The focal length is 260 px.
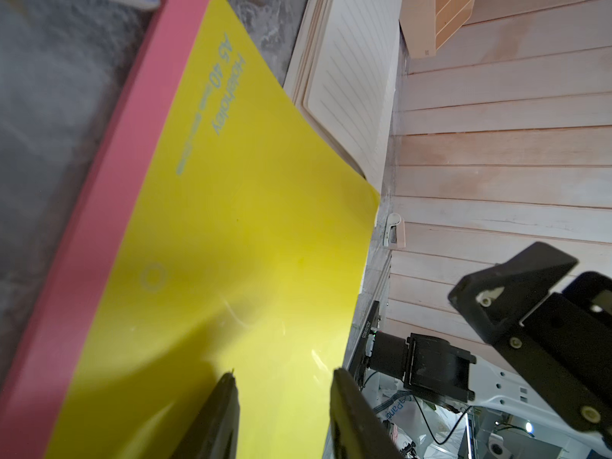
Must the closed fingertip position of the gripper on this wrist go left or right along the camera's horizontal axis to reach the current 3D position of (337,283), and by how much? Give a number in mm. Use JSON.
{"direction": "right", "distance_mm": 29}

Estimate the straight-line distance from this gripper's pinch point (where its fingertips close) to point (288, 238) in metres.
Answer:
0.057

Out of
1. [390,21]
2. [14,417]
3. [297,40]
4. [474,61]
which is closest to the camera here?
[14,417]

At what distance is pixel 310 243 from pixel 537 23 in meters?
0.648

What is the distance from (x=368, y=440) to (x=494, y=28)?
0.701m

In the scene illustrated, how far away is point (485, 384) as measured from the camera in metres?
0.379

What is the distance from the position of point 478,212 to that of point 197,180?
0.690 m

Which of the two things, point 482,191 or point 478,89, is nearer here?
point 478,89

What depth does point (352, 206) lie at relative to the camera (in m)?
0.190

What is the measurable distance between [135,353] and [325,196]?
116 millimetres

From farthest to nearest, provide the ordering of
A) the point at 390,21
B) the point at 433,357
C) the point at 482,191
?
the point at 482,191, the point at 433,357, the point at 390,21

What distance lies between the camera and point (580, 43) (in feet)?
1.613

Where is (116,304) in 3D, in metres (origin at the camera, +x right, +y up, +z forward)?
(-0.047, -0.017, 0.060)

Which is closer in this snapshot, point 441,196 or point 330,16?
point 330,16

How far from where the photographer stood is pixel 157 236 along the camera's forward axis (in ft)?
0.221

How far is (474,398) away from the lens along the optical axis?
1.237 feet

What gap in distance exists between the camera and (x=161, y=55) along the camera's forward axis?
0.064m

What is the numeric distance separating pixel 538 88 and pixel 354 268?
1.902 feet

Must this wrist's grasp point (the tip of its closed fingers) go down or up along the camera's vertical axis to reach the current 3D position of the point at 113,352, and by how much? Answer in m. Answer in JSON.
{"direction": "up", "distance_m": 0.023}

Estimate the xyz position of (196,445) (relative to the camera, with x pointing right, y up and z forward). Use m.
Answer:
(-0.027, -0.049, 0.059)

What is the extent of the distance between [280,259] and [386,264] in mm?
576

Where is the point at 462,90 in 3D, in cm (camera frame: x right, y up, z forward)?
(32.2, 27.1, 57.0)

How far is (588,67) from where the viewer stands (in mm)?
496

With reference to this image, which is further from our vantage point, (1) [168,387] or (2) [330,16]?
(2) [330,16]

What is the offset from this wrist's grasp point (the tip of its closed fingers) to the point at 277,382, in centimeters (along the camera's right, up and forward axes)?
(-0.7, -2.1, 3.6)

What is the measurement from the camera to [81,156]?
0.055 m

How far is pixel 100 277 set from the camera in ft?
0.185
